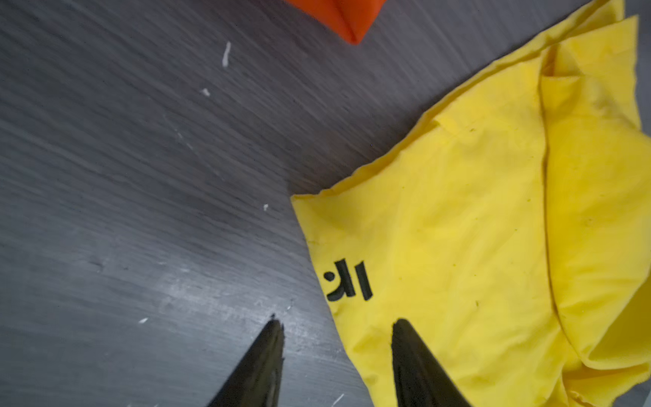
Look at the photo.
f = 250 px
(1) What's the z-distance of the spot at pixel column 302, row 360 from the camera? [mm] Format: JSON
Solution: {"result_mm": 161}
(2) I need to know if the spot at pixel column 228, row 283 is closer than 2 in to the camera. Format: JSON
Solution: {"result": false}
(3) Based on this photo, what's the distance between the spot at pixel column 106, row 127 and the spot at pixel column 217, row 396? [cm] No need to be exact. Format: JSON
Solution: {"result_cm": 10}
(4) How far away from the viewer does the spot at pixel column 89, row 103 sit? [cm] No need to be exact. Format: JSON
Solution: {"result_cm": 10}
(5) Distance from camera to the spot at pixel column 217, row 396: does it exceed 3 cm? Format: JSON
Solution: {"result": true}
